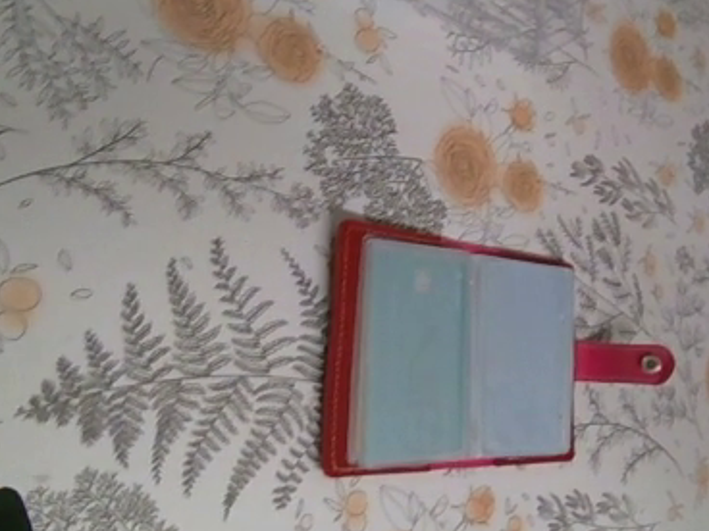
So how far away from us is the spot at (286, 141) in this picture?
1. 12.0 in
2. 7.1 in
1
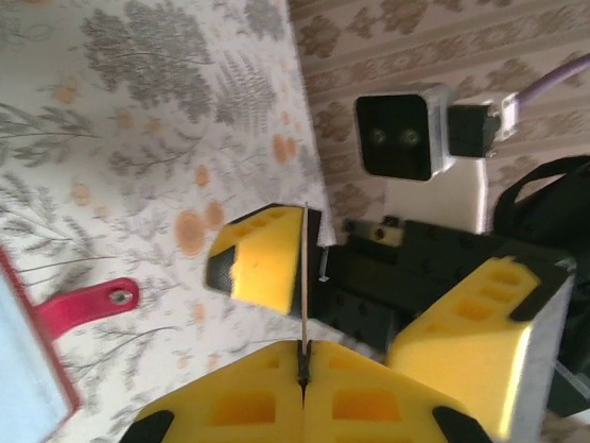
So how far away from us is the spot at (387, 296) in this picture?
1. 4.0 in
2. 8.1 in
2
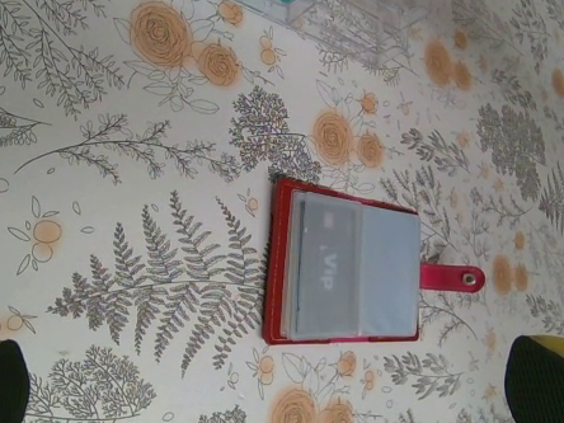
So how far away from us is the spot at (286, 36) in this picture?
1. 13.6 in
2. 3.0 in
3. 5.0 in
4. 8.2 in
1
